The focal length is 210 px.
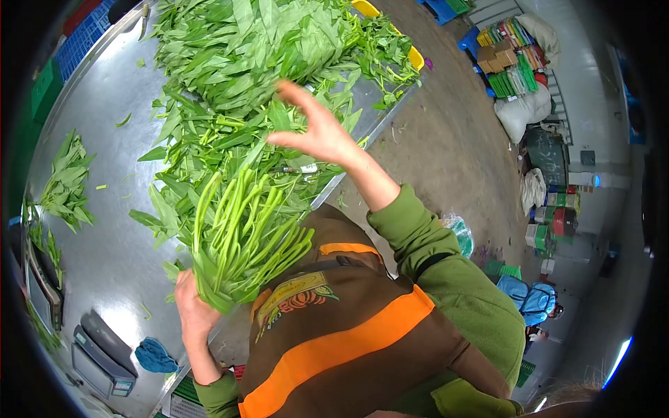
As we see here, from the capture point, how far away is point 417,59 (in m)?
0.993

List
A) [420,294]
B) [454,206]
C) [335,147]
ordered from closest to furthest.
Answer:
[420,294] < [335,147] < [454,206]

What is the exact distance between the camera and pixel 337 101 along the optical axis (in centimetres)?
59.1

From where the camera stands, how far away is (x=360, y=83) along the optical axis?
63.2 centimetres

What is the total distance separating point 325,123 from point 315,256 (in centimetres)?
24.6

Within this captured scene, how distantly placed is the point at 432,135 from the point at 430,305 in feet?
6.304

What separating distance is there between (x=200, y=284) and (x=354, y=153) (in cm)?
29.3

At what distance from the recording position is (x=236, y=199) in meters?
0.272

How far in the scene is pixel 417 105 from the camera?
167.3 cm

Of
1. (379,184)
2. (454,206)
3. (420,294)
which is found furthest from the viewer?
(454,206)

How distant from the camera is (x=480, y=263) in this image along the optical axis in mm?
2226

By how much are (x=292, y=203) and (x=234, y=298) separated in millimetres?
309

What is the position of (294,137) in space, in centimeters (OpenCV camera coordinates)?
(-5.4, -9.0, 28.7)

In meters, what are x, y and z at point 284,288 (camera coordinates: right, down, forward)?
(-0.063, 0.112, 0.256)

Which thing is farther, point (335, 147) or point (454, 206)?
point (454, 206)

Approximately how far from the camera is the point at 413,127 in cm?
166.3

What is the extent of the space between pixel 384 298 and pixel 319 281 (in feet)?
0.264

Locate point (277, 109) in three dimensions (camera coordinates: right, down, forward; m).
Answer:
(-0.137, -0.232, 0.485)

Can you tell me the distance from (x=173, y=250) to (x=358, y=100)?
0.714 meters

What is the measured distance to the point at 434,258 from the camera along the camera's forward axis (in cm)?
29.8

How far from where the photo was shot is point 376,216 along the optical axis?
351mm

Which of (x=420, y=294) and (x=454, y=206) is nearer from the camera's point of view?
(x=420, y=294)

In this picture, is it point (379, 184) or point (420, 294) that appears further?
point (379, 184)
